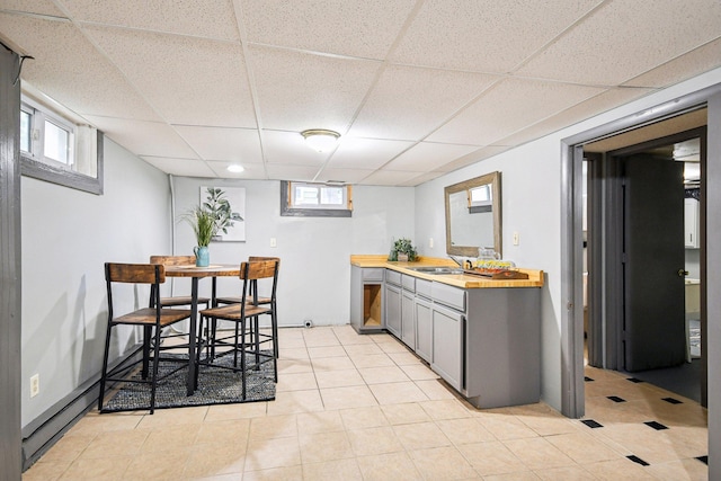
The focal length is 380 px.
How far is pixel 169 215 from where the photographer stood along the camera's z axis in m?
4.82

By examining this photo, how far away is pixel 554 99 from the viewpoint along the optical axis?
218cm

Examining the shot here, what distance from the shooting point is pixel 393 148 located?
3326 mm

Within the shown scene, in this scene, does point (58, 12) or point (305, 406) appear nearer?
point (58, 12)

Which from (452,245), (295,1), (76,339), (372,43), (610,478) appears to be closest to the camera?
(295,1)

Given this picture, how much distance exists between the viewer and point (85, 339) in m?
2.75

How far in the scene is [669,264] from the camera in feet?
12.1

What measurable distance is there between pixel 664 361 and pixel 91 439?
4721mm

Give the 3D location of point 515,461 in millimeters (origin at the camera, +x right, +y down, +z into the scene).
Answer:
(856, 1221, 2113)

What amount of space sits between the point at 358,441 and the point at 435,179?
341cm

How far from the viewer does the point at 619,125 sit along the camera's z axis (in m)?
2.31

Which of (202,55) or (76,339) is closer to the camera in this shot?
(202,55)

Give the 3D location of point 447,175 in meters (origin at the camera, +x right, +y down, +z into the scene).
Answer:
(1.04, -0.78, 4.55)

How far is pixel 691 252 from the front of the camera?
481 cm

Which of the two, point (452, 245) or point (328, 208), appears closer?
point (452, 245)

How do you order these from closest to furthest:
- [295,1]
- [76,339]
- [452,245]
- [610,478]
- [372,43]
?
[295,1], [372,43], [610,478], [76,339], [452,245]

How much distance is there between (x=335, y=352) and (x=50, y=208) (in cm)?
281

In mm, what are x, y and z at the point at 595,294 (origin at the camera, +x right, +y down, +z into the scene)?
(2271, 523, 3695)

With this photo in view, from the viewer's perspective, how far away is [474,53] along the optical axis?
167cm

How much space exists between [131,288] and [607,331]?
4506 millimetres

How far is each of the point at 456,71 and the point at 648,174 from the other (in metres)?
2.88

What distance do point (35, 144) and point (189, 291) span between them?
2.91 metres

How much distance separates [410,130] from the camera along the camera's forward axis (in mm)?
2783
